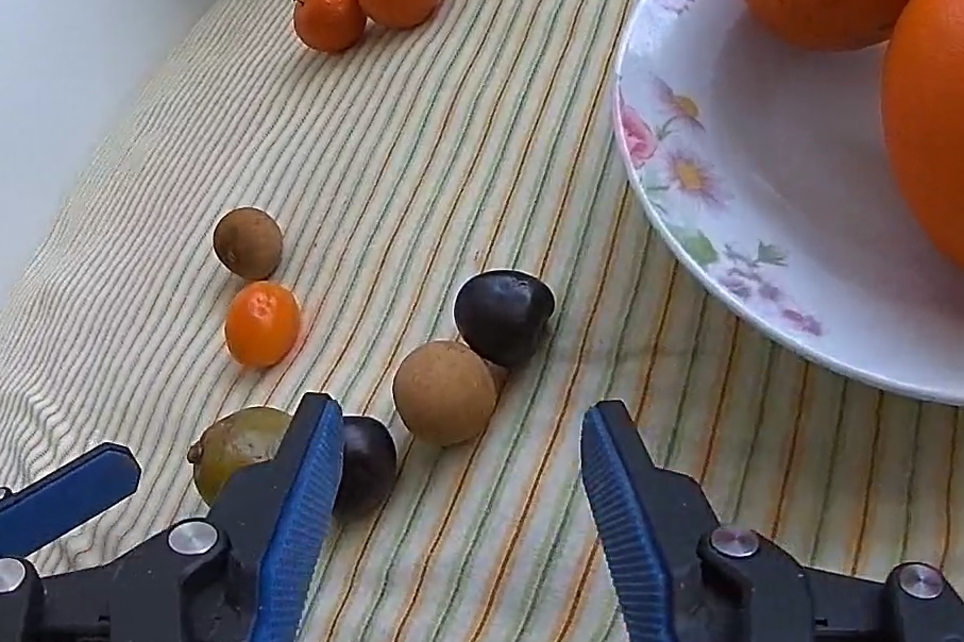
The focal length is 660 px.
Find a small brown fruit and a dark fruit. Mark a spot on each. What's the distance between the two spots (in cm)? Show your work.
Small brown fruit: pixel (441, 390), depth ≈ 14.9 cm
Dark fruit: pixel (506, 308), depth ≈ 15.8 cm
Gap across the image ≈ 2.4 cm
Depth gap = 15.8 - 14.9 = 0.9 cm
Total distance = sqrt(gap across the image^2 + depth gap^2) = sqrt(2.4^2 + 0.9^2) = 2.6 cm
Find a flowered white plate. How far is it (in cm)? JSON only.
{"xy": [748, 140], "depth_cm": 15.6}
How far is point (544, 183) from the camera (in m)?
0.197
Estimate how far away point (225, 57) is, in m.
0.370
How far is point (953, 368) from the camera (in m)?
0.090
